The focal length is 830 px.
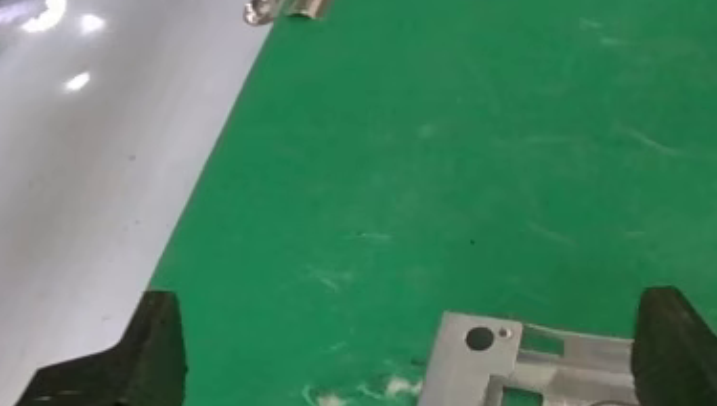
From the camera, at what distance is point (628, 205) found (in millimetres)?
286

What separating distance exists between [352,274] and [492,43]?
0.123m

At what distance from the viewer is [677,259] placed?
0.269 meters

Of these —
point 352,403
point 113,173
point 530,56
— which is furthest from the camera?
point 113,173

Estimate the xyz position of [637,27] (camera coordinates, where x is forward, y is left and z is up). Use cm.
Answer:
(33.8, -11.1, 6.9)

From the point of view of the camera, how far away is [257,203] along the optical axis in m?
0.324

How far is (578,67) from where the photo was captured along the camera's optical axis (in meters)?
0.333

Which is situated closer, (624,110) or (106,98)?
(624,110)

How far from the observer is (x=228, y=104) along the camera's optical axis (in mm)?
535

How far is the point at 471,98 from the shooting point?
335 millimetres

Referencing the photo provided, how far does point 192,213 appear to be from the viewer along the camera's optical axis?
1.077ft

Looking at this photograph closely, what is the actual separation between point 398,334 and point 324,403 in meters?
0.034

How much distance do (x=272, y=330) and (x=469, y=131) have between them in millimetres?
108

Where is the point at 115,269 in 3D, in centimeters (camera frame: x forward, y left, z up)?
(46.5, 13.7, -3.7)

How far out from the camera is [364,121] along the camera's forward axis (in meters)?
0.339

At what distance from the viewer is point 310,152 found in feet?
1.101

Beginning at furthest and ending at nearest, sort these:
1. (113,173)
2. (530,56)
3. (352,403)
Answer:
(113,173) > (530,56) > (352,403)

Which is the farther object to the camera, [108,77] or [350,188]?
[108,77]

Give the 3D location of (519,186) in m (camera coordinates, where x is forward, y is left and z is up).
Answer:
(0.302, -0.058, 0.005)

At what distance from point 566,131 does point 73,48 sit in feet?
1.376

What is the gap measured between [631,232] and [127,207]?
0.315 meters

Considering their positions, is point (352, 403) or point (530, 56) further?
point (530, 56)

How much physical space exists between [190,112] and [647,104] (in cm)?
31.1
